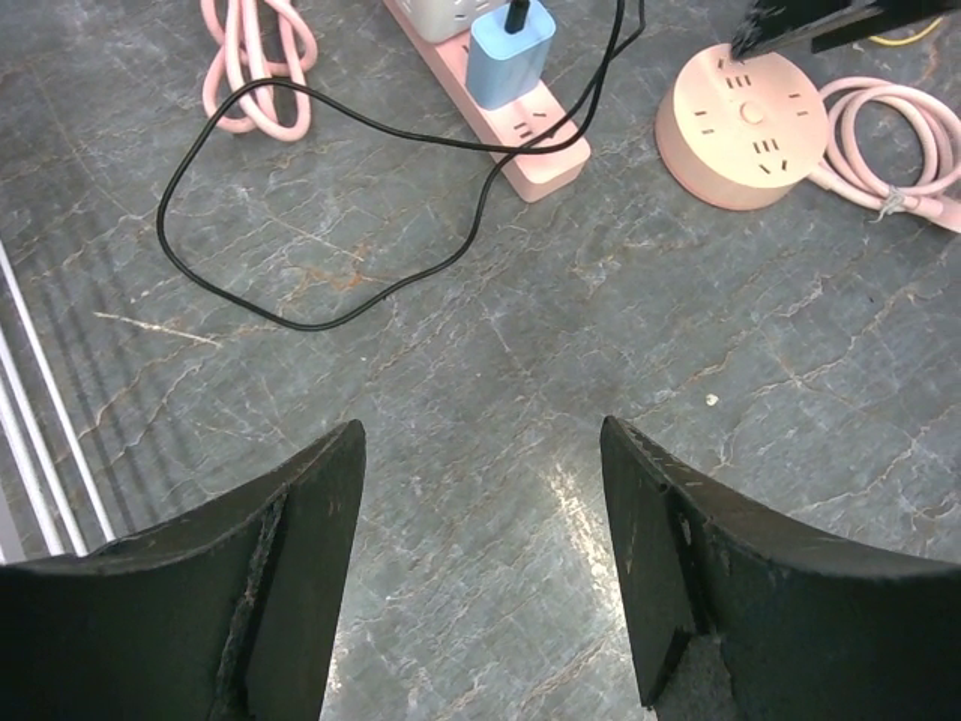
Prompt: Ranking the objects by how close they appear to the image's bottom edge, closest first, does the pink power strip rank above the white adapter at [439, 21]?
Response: yes

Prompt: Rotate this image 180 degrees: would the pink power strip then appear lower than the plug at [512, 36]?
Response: no

